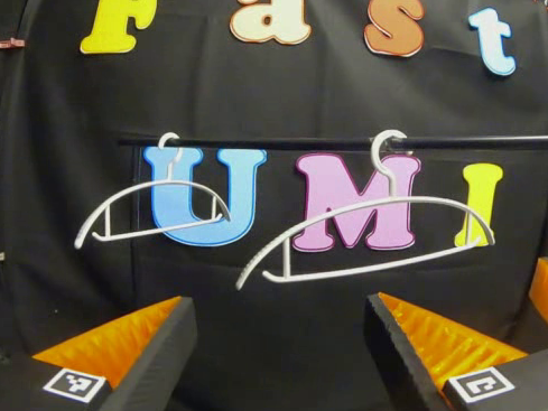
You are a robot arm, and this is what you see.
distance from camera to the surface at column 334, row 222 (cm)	90.1
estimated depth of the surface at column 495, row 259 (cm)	94.2
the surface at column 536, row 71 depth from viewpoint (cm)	88.7
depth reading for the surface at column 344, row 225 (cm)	89.7
